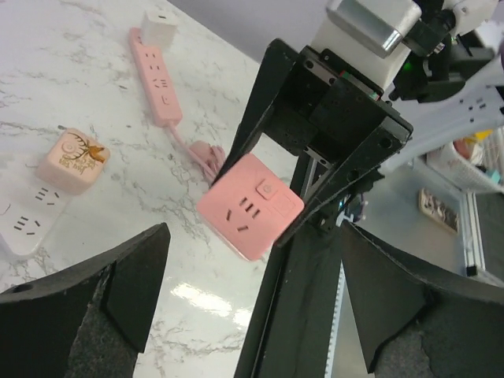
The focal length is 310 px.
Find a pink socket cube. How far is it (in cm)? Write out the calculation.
Pixel: (72, 165)
Edge pixels: (58, 187), (88, 137)
Apparent size = √((88 - 58)² + (187 - 137)²) = 58 px
True size ≈ 7.1 cm
Depth = focal length · true size / apparent size = 310 · 7.1 / 58 = 37.9 cm
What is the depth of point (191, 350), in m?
0.419
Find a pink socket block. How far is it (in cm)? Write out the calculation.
Pixel: (249, 206)
Edge pixels: (220, 179), (279, 235)
Apparent size = √((279 - 220)² + (235 - 179)²) = 81 px
True size ≈ 5.9 cm
Depth = focal length · true size / apparent size = 310 · 5.9 / 81 = 22.6 cm
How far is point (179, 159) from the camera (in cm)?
53.2
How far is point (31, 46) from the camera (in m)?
0.487
